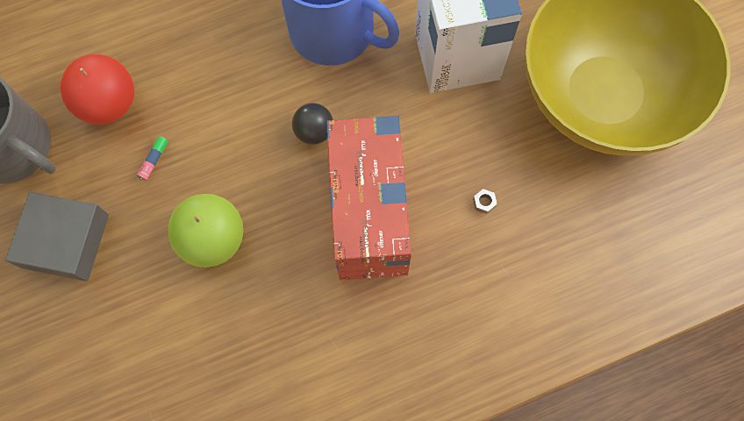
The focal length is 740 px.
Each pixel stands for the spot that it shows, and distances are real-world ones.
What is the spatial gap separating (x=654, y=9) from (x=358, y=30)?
28.7cm

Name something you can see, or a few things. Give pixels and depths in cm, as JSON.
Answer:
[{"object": "mug", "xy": [336, 28], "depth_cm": 68.4}]

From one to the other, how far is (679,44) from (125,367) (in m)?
0.600

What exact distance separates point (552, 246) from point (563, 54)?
196mm

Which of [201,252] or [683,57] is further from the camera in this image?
[683,57]

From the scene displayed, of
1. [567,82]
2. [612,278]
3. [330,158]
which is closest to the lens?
[330,158]

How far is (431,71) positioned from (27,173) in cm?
39.8

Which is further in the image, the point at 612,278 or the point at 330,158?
the point at 612,278

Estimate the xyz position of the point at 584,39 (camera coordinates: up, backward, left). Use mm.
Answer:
(171, -742, -212)

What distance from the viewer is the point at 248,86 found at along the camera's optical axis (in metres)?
0.744

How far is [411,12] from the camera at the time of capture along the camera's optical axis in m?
0.766

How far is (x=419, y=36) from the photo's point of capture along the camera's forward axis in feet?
2.398

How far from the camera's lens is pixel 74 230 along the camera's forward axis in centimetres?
66.8

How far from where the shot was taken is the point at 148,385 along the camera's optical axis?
659 millimetres

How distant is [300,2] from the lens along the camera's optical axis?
652mm

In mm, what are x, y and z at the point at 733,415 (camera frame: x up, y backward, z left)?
(-373, -1356, -658)

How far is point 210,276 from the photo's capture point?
68.8 cm

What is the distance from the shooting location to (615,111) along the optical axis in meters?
0.727
